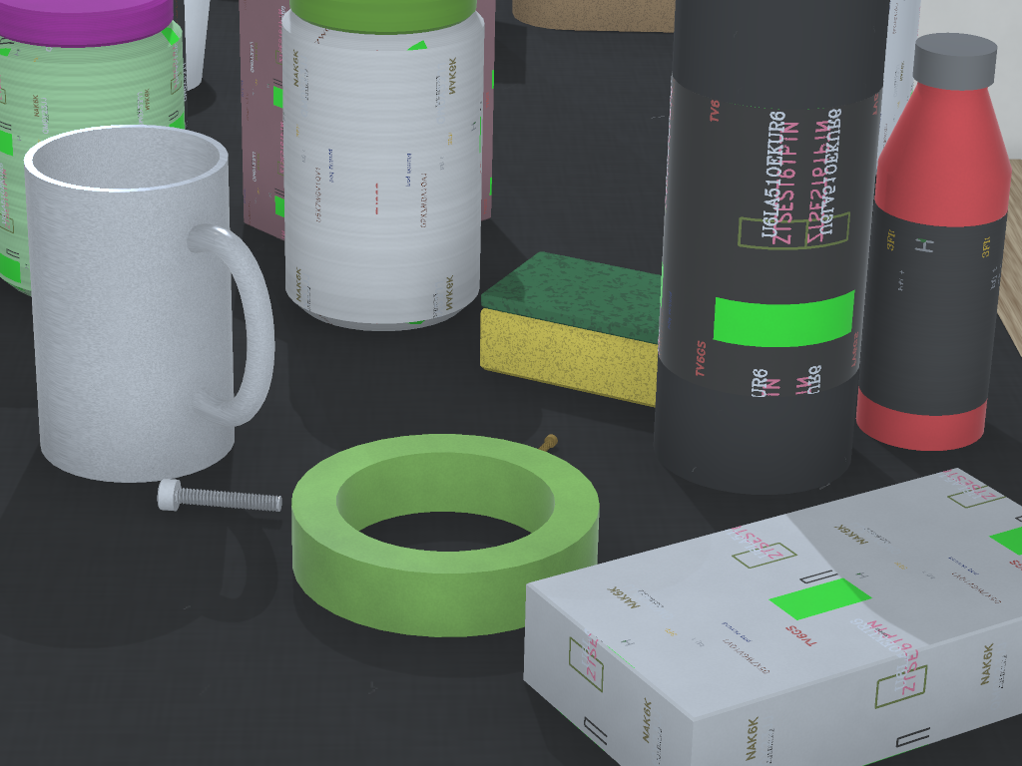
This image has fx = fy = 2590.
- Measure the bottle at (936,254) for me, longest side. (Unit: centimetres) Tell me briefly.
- Judging from the image, the bottle at (936,254) is about 16.0 centimeters long.
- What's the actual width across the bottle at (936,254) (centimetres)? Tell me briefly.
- From the image, the width of the bottle at (936,254) is estimated at 5.0 centimeters.
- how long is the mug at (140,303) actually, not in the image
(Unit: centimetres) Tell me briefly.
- The real-world length of the mug at (140,303) comes to approximately 13.4 centimeters.
